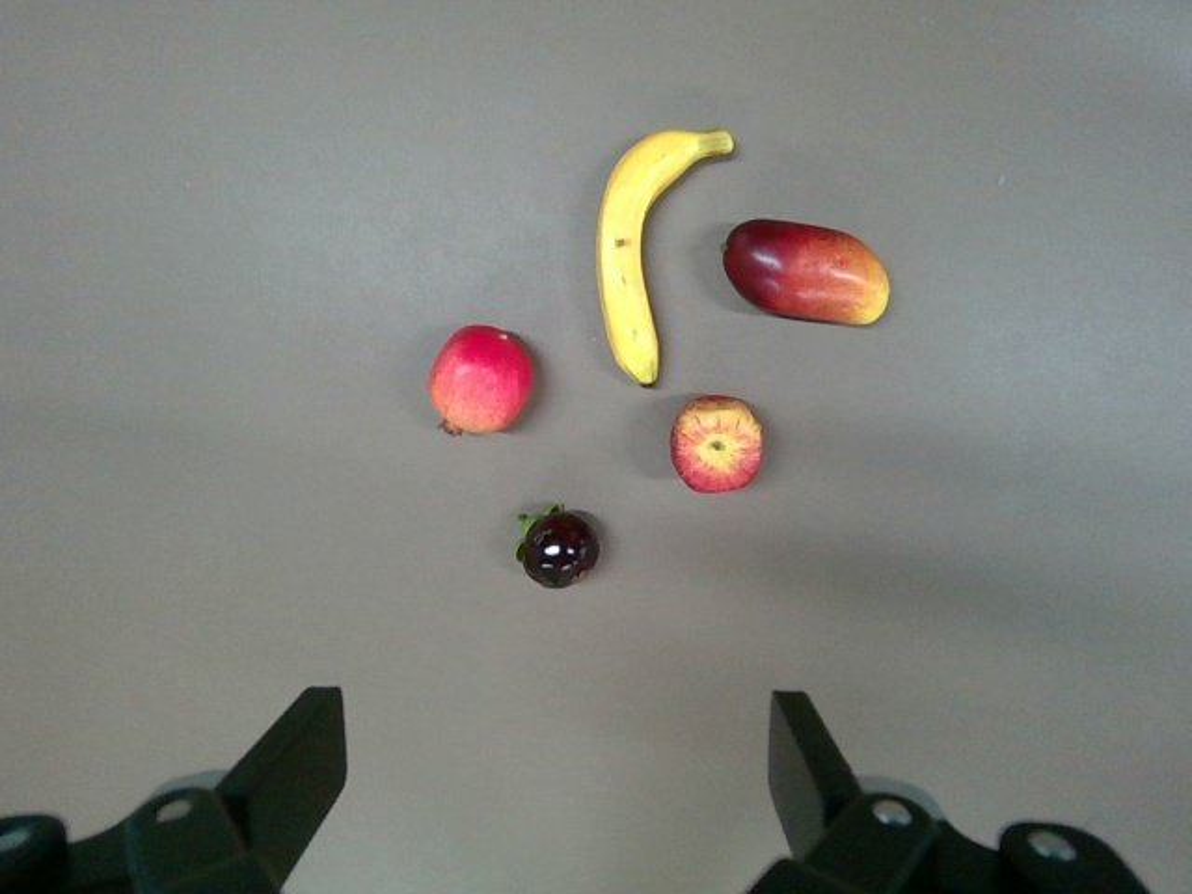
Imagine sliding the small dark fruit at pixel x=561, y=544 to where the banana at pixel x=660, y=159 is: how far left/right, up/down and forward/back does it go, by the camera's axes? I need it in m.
0.072 to the right, then 0.278 up, then 0.040 back
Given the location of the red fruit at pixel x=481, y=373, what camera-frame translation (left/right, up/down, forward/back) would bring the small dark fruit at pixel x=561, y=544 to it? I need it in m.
0.055 to the left, then 0.126 up, then 0.037 back
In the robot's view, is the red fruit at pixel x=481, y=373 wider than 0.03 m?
yes
